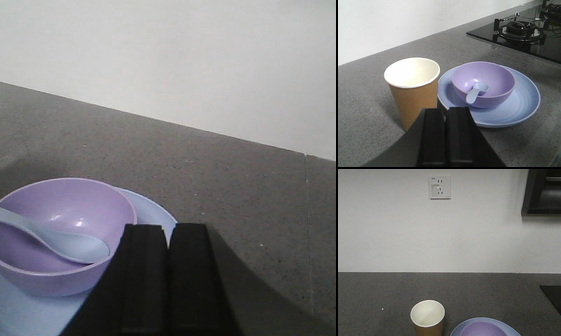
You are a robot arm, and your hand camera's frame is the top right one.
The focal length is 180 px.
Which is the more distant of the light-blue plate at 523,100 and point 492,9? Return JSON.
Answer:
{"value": "point 492,9"}
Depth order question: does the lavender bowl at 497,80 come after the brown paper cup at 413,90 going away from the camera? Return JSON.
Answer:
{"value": true}
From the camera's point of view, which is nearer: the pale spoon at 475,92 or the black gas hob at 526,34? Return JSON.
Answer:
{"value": "pale spoon"}
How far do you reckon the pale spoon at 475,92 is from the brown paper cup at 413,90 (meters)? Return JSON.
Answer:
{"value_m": 0.121}
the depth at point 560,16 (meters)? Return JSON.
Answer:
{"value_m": 0.966}
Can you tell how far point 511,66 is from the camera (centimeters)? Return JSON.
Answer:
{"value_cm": 55.1}
